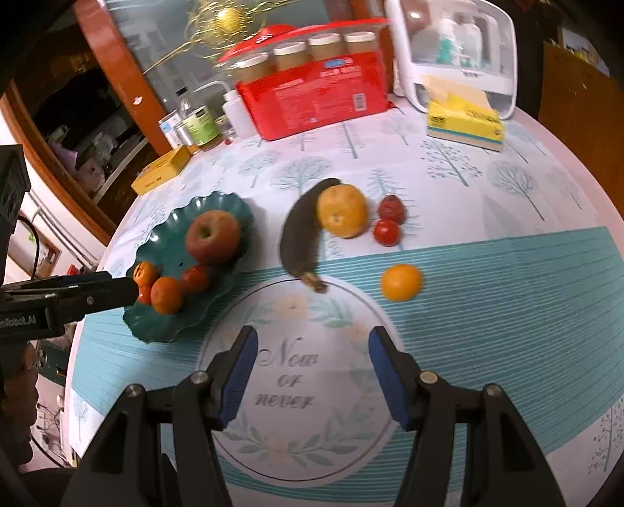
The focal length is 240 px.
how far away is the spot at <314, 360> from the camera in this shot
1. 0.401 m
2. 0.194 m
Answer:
2. 0.194 m
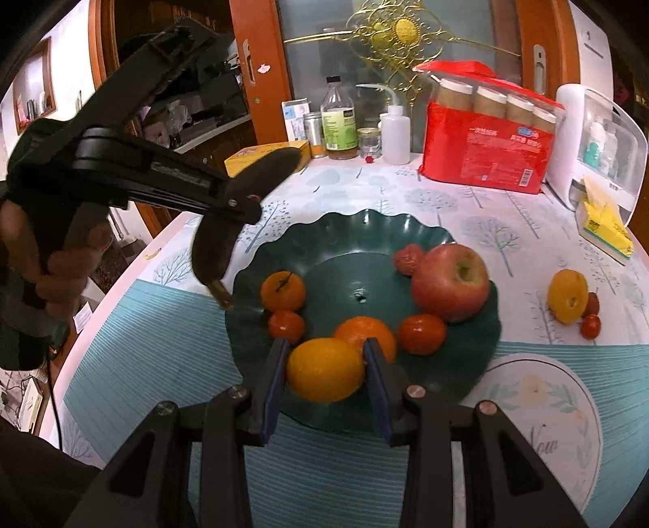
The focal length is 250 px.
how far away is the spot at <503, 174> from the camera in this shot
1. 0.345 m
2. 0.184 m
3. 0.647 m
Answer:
1. 0.345 m
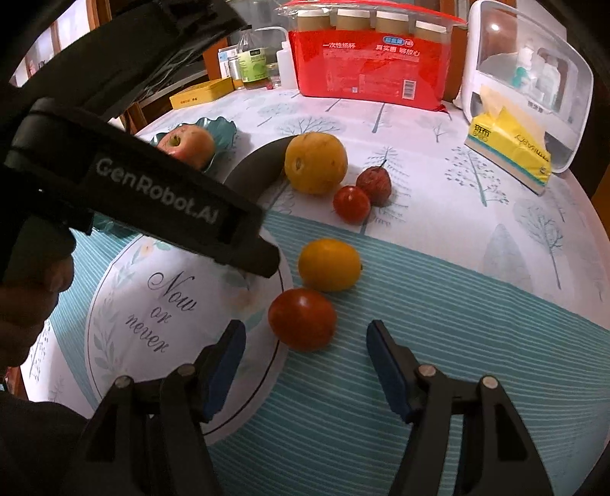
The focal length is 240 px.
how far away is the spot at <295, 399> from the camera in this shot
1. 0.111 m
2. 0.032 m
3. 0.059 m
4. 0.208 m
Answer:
1. 0.111 m
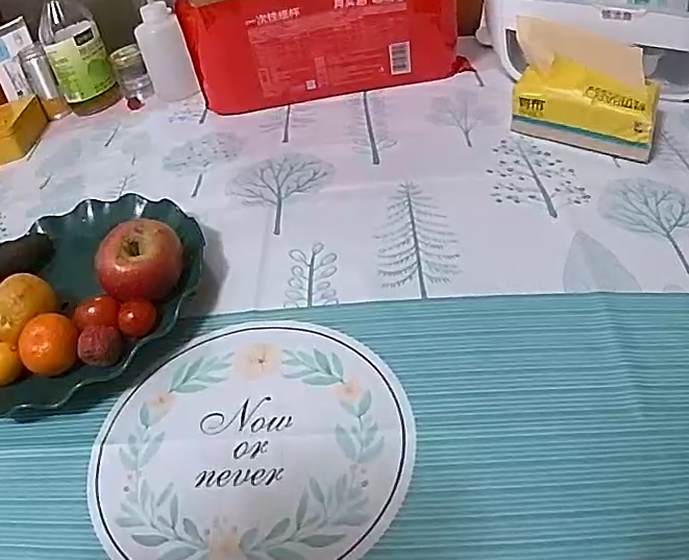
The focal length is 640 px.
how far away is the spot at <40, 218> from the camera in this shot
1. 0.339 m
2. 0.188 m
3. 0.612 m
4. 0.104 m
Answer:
3. 0.612 m
